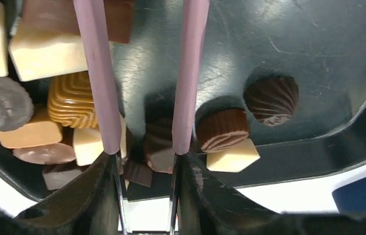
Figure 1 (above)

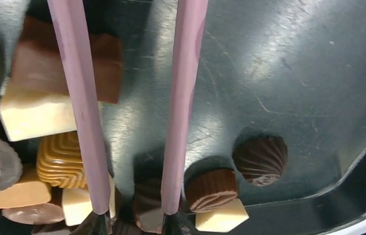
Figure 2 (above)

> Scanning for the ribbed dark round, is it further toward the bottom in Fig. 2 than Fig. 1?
yes
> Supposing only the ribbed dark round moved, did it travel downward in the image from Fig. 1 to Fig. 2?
yes
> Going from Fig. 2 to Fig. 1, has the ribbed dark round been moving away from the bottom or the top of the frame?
the bottom
